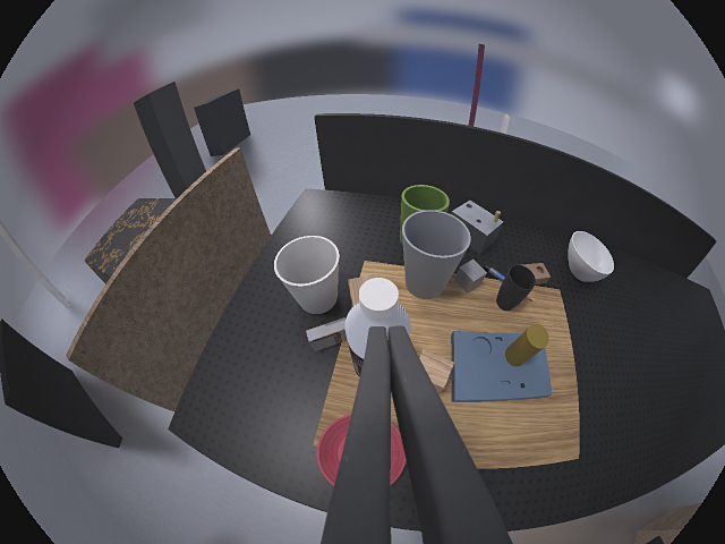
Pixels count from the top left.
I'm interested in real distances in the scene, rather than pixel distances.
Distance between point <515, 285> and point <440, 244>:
0.131 meters
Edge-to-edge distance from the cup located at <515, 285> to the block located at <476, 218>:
0.086 meters
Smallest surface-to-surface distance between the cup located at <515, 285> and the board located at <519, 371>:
0.043 meters
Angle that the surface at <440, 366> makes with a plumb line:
90 degrees
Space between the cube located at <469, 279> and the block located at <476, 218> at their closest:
0.054 meters
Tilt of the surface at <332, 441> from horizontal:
49 degrees
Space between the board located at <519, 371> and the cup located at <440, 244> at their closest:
0.064 meters
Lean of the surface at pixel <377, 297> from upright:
90 degrees
